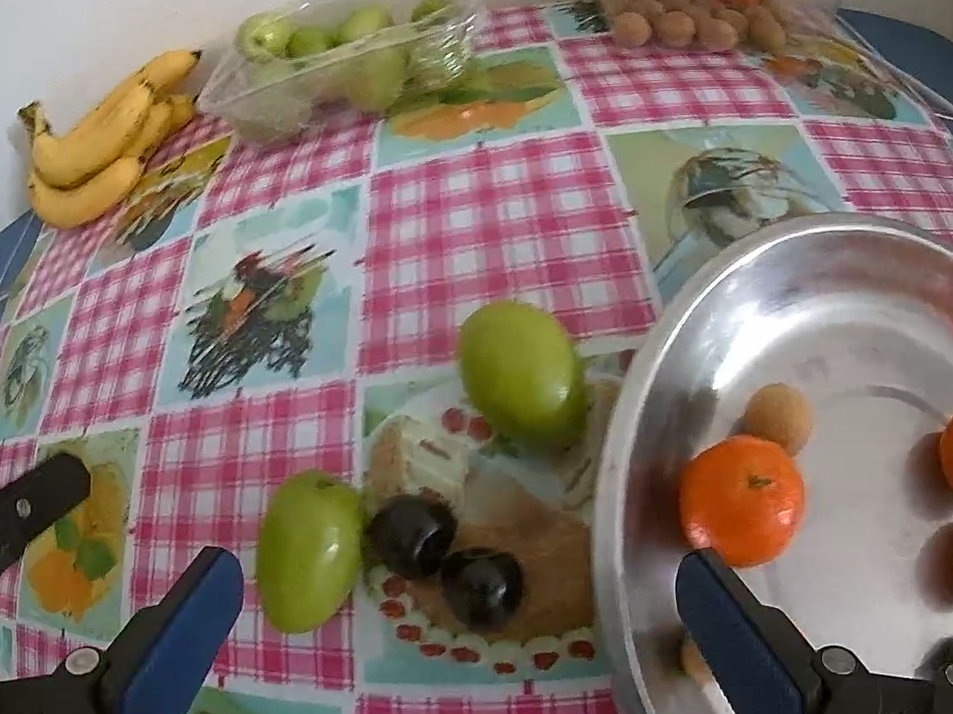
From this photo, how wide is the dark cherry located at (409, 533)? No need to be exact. approx. 0.03 metres
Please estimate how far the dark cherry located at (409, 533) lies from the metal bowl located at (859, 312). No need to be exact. approx. 0.20 metres
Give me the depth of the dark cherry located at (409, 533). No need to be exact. approx. 0.16 metres
